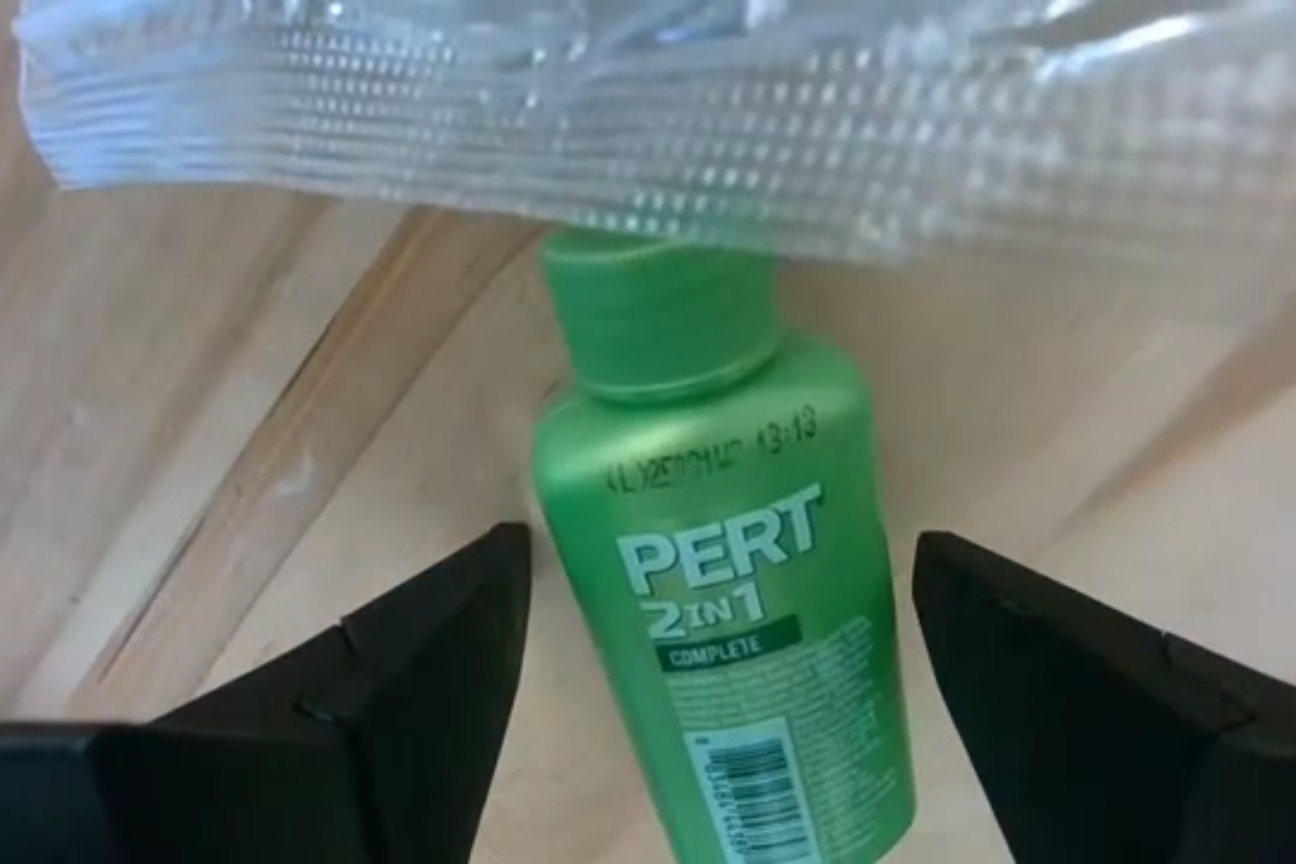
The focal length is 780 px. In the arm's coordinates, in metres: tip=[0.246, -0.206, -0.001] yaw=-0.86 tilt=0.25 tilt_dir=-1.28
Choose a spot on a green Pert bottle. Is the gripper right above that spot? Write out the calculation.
Green Pert bottle: at (704, 447)
Where the gripper would land: (720, 575)
Gap right in the picture ≈ -0.010 m
Gap up in the picture ≈ 0.031 m
Picture right, in the arm's axes = (cos(yaw), sin(yaw)) = (cos(-0.86), sin(-0.86)) = (0.652, -0.758)
Picture up, in the arm's axes = (-sin(yaw), cos(yaw)) = (0.758, 0.652)
Move = gap right · picture right + gap up · picture up = -0.010 · (0.652, -0.758) + 0.031 · (0.758, 0.652) = (0.017, 0.028) m
New position = tip + move = (0.246, -0.206) + (0.017, 0.028) = (0.263, -0.178) m
Length of the move = √(0.017² + 0.028²) = 0.033 m
Lined up (within 0.02 m)? 0.033 ≥ 0.02, so no
